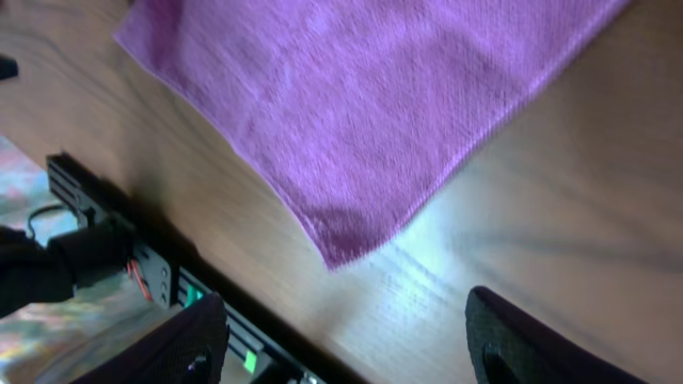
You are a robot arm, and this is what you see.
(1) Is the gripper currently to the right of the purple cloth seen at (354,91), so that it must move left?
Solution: no
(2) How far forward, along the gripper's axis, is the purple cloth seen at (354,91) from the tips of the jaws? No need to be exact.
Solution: 169 mm
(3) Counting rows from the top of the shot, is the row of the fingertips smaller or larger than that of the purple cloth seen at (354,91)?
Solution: larger
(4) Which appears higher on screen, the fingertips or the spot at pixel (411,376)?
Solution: the fingertips
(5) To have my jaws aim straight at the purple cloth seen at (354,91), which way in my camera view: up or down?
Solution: up
